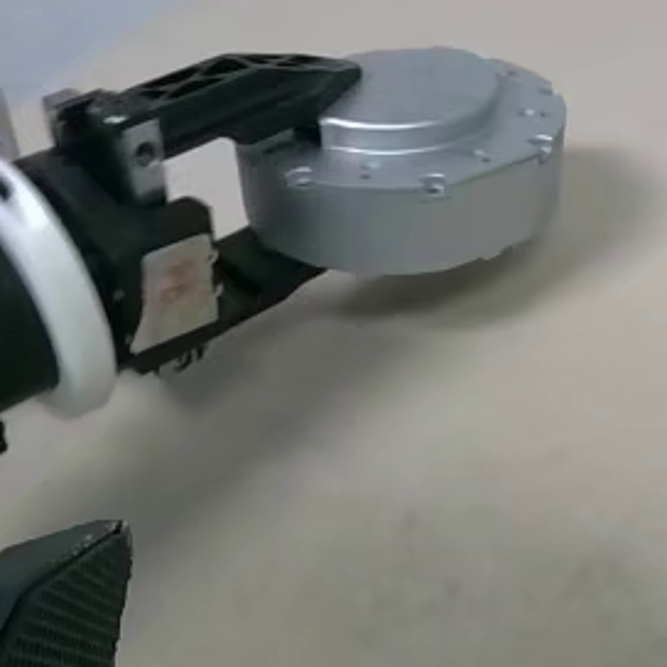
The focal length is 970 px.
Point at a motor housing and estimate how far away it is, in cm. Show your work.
Location: (415, 160)
Edges: (239, 169), (563, 154)
Apparent span = √((563 − 239)² + (169 − 154)²) = 324 px
True span ≈ 8.7 cm
Distance = focal length × true span / apparent span = 970 × 8.7 / 324 = 26.0 cm
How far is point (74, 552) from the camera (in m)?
0.088
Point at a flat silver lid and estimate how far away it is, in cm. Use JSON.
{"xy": [430, 101], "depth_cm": 25.4}
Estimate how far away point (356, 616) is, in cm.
21.6
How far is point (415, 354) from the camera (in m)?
0.279
